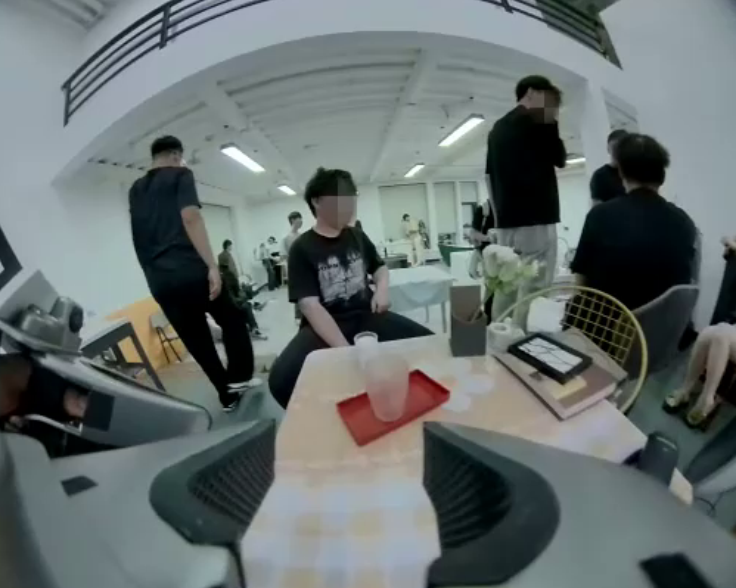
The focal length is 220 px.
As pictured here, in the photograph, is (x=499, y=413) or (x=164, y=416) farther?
(x=499, y=413)

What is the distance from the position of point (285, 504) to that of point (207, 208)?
17.467ft

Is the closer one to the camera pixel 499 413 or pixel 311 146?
pixel 499 413

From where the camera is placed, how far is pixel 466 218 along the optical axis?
526.9cm

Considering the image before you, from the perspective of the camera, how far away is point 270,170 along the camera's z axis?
143.68 inches

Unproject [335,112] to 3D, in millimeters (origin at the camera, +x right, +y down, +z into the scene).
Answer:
(-343, -2177, 2251)

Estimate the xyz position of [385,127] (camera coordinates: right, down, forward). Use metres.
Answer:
(0.297, -2.447, 2.880)

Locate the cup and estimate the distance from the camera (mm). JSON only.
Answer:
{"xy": [385, 380], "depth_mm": 344}

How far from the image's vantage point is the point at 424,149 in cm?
379.2

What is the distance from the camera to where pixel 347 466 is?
273 mm

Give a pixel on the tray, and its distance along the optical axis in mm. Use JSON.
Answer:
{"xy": [416, 400], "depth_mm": 394}

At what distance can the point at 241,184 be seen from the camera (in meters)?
4.031

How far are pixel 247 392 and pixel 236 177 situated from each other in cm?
398.0

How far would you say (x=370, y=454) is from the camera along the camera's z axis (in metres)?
0.291

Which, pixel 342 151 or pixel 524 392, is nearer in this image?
pixel 524 392

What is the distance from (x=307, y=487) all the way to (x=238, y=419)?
142.2cm

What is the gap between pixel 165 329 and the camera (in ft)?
7.085

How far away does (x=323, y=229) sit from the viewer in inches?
37.72

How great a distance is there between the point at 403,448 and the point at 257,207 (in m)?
5.594
